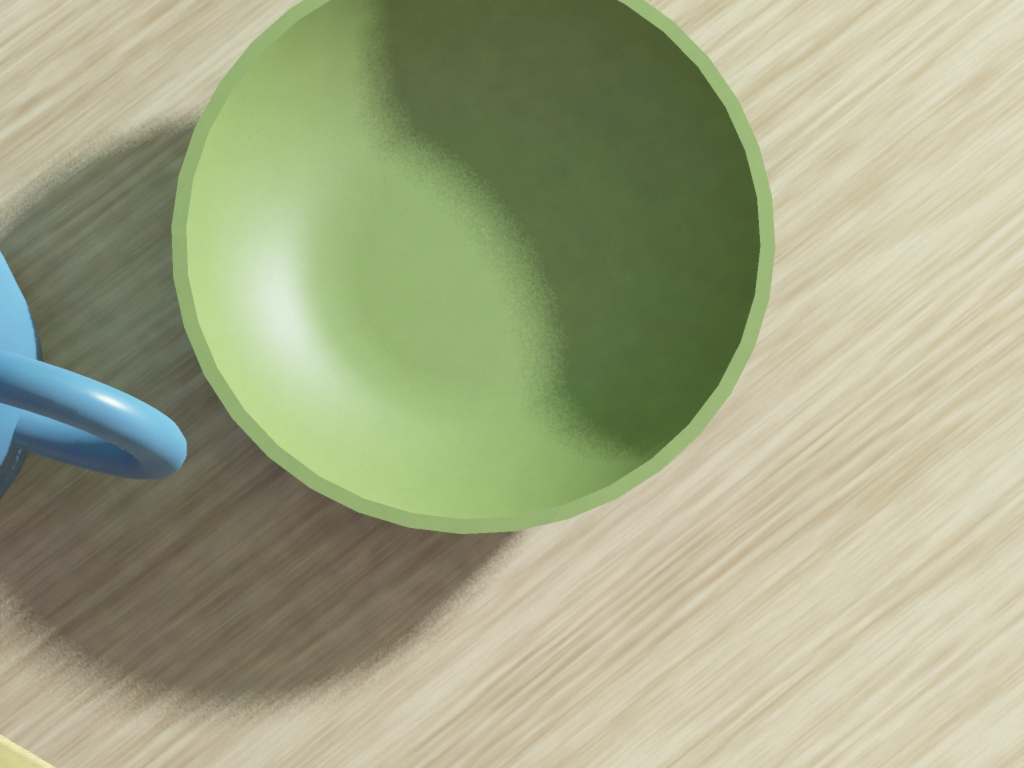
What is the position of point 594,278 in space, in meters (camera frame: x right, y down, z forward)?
(0.017, -0.022, 0.817)

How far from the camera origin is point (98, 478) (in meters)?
0.812

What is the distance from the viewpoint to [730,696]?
0.802 m

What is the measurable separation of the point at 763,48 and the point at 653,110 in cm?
3.3

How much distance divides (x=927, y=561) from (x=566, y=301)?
9.1 centimetres

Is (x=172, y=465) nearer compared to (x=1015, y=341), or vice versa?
(x=172, y=465)

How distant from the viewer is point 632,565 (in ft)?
2.651

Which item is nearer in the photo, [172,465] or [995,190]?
[172,465]

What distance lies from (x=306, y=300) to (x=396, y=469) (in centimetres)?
4.2

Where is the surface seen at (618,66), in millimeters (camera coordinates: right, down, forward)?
(22, -65, 814)

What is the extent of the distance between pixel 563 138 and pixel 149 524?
117 mm

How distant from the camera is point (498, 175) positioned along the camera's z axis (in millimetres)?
821

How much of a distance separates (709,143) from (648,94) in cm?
1.8

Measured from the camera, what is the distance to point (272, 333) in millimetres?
807

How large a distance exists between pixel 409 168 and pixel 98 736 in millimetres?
133

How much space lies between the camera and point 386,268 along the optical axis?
0.817 m

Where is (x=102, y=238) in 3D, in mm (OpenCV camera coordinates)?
(-85, -30, 823)

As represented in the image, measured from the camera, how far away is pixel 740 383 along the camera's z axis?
0.816 m

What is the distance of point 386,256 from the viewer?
81.8 centimetres

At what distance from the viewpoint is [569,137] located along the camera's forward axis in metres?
0.822
